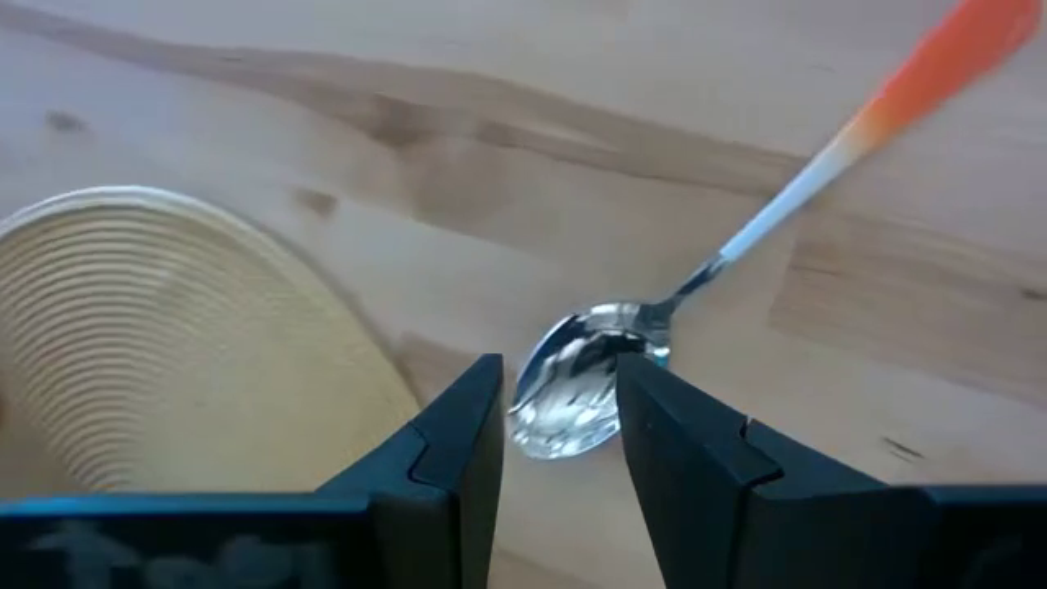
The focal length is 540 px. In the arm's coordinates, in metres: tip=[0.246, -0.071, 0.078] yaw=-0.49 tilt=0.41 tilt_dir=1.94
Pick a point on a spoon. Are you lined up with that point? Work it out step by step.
Spoon: pixel (576, 393)
Where the gripper would land: (622, 323)
Offset right in the image ~ -0.014 m
Offset up in the image ~ -0.022 m
Image right, in the arm's axes = (cos(yaw), sin(yaw)) = (cos(-0.49), sin(-0.49)) = (0.882, -0.471)
Image up, in the arm's axes = (-sin(yaw), cos(yaw)) = (0.471, 0.882)
Move = offset right * image right + offset up * image up = -0.014 * (0.882, -0.471) + (-0.022) * (0.471, 0.882) = (-0.023, -0.013) m
Goal = tip + move = (0.246, -0.071) + (-0.023, -0.013) = (0.223, -0.084) m
Distance to move = sqrt((-0.023)**2 + (-0.013)**2) = 0.026 m
Lined up (within 0.02 m)? 0.026 >= 0.02, so no
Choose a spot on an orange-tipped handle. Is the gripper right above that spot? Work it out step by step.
Orange-tipped handle: pixel (957, 59)
Where the gripper would land: (622, 323)
Offset right in the image ~ 0.095 m
Offset up in the image ~ 0.083 m
Image right, in the arm's axes = (cos(yaw), sin(yaw)) = (cos(-0.49), sin(-0.49)) = (0.882, -0.471)
Image up, in the arm's axes = (-sin(yaw), cos(yaw)) = (0.471, 0.882)
Move = offset right * image right + offset up * image up = 0.095 * (0.882, -0.471) + 0.083 * (0.471, 0.882) = (0.123, 0.028) m
Goal = tip + move = (0.246, -0.071) + (0.123, 0.028) = (0.369, -0.043) m
Distance to move = sqrt(0.123**2 + 0.028**2) = 0.126 m
Lined up (within 0.02 m)? 0.126 >= 0.02, so no
